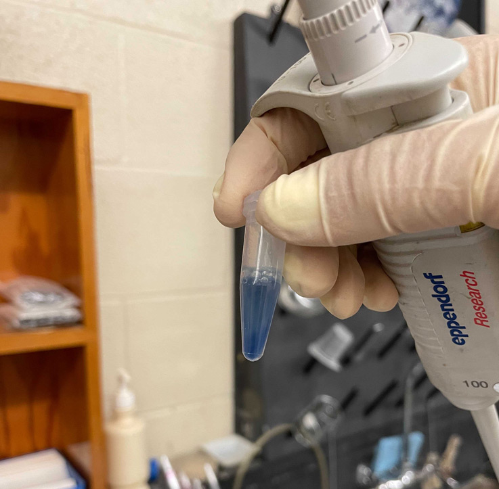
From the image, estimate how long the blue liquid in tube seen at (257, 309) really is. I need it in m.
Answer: 0.021
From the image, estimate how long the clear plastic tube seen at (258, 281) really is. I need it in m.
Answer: 0.039
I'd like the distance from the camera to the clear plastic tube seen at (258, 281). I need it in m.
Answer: 0.158
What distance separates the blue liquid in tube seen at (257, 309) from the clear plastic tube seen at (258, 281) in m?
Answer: 0.006
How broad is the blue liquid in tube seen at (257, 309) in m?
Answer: 0.007
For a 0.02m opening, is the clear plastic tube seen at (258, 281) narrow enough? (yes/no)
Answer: Yes.
